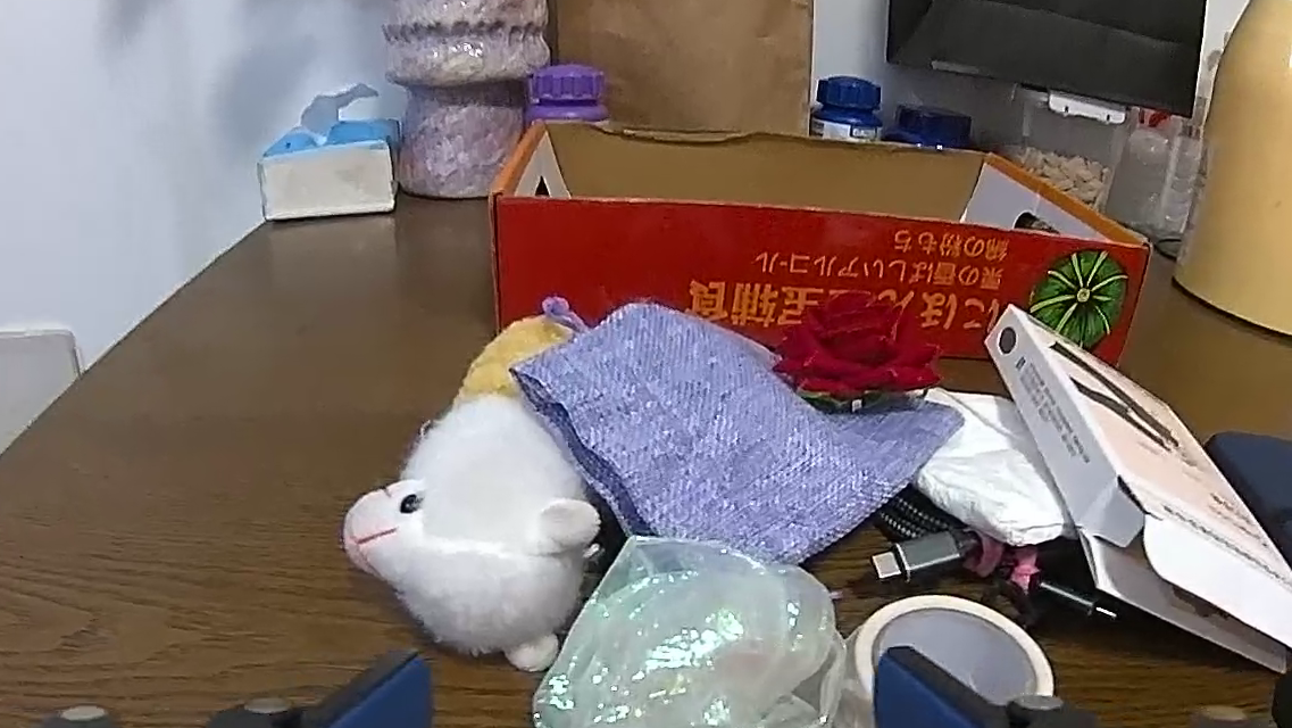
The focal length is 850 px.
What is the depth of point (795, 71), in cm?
61.8
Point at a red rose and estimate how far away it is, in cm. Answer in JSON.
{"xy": [857, 364], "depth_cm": 27.4}
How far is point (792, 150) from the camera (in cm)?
55.2
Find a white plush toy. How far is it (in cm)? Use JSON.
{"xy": [480, 540], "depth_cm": 19.5}
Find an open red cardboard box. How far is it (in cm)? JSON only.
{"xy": [809, 273], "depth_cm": 36.8}
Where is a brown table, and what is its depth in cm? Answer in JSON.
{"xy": [127, 512], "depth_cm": 26.0}
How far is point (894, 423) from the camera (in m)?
0.273
